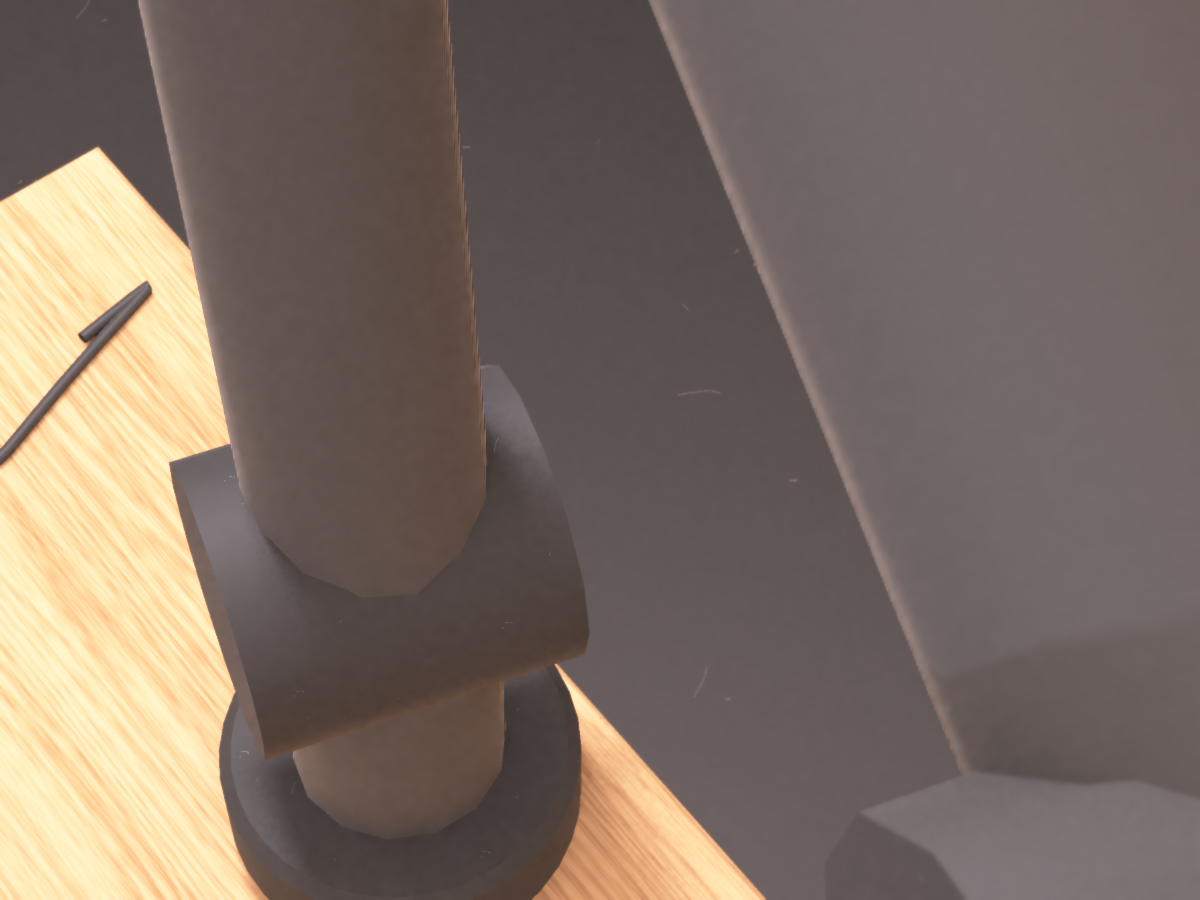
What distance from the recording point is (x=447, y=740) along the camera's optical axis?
786 mm

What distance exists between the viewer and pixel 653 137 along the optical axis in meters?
1.866

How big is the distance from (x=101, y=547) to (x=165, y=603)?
31 mm

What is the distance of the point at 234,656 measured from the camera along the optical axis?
0.731m

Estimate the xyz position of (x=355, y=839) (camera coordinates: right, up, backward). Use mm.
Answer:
(-73, -116, -826)

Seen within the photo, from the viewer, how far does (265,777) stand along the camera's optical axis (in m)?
0.837

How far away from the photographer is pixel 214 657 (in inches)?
35.43

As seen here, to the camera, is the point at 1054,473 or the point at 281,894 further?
the point at 281,894

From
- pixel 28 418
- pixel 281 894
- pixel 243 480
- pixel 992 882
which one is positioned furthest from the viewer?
pixel 28 418

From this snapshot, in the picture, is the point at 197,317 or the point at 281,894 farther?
the point at 197,317

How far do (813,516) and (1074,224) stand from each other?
1.483 meters

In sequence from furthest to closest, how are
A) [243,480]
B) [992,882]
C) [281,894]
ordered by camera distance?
1. [281,894]
2. [243,480]
3. [992,882]

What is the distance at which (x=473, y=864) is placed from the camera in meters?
0.822

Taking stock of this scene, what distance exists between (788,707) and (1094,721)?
1410 mm

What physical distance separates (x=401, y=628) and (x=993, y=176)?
1.654ft

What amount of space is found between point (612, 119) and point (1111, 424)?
166.8 centimetres

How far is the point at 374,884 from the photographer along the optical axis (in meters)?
0.818

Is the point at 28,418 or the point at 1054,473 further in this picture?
the point at 28,418

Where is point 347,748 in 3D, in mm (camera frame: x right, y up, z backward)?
(-71, -84, -783)

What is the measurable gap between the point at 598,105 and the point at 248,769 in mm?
1099

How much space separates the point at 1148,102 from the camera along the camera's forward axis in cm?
22.2

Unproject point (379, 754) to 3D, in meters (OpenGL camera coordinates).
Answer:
(-0.062, -0.086, -0.781)

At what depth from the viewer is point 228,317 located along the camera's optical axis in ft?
2.097
